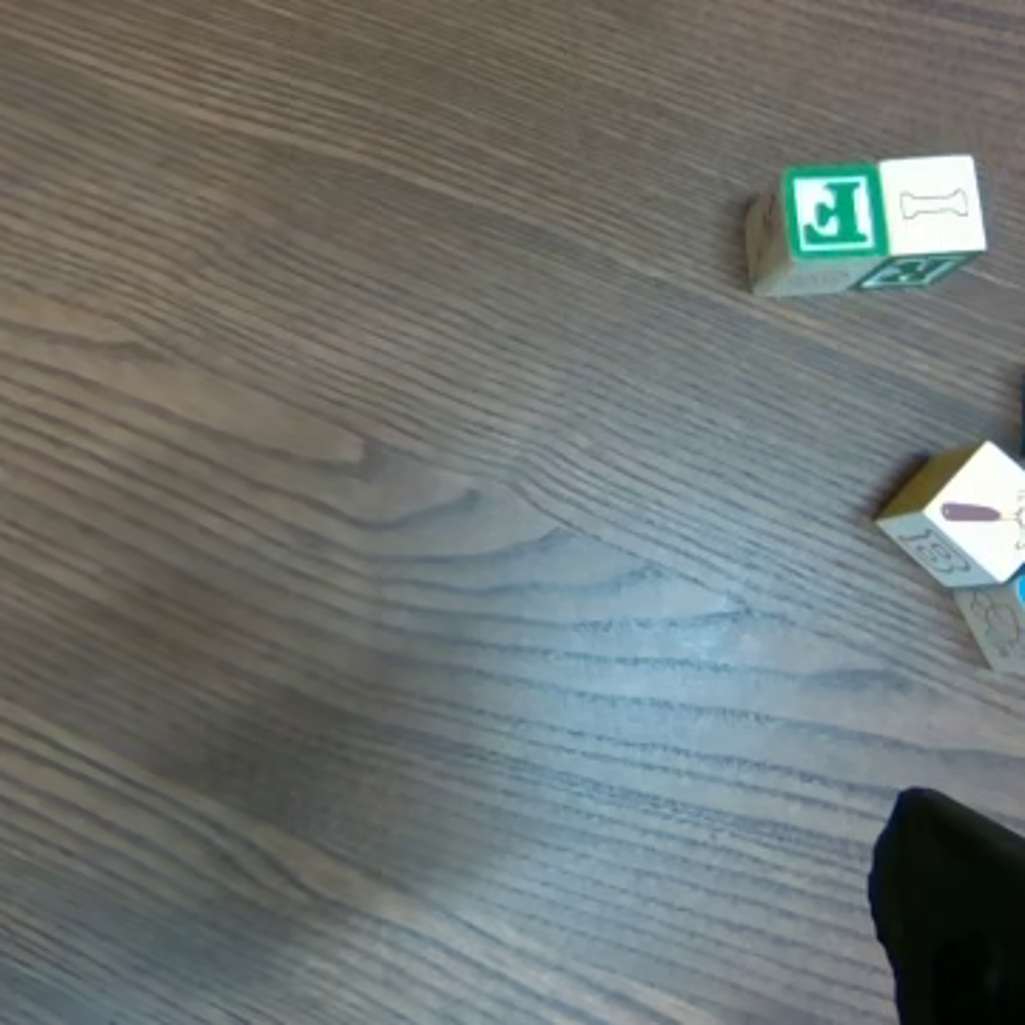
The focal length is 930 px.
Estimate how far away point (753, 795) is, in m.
0.284
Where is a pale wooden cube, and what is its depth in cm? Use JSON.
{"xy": [972, 513], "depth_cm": 26.5}
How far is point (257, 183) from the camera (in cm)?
31.2
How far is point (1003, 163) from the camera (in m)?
0.310
